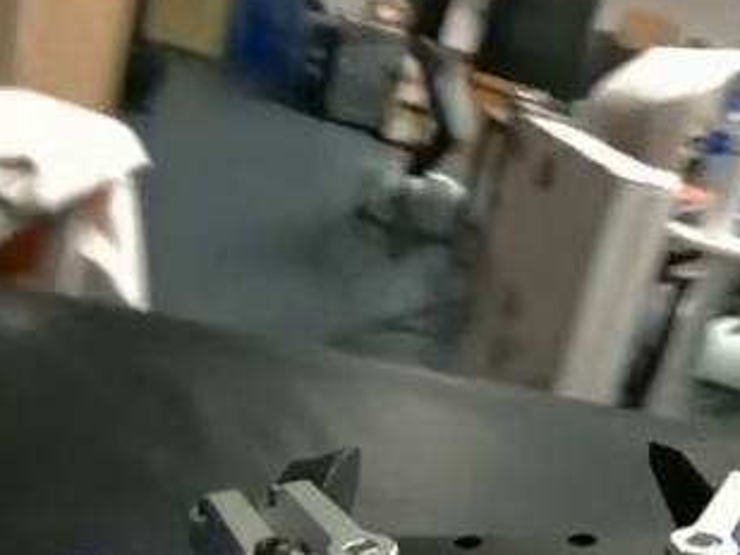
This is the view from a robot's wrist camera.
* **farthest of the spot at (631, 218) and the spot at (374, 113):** The spot at (374, 113)
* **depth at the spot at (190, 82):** 6.28 metres
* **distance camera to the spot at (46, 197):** 0.85 metres
